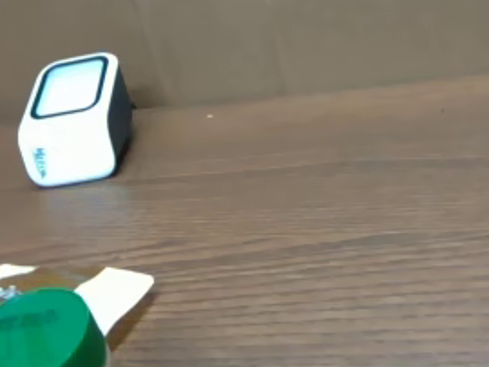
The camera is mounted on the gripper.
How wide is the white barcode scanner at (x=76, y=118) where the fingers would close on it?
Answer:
Something like 11.6 centimeters.
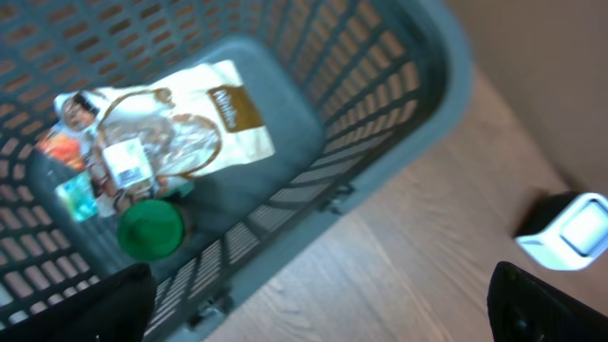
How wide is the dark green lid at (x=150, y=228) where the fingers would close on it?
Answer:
Something like 6.6 centimeters.
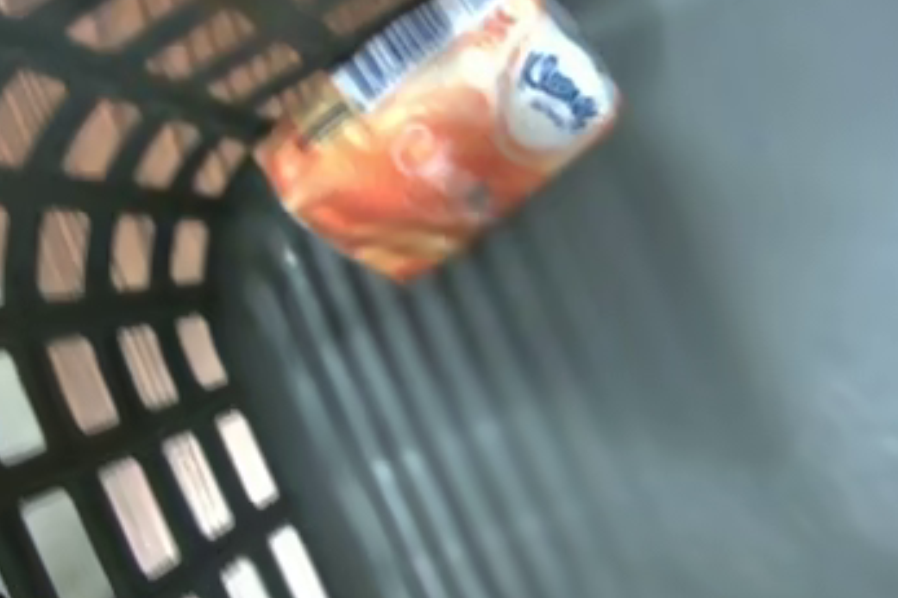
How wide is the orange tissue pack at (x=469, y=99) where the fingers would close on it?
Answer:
Something like 5.2 centimeters.
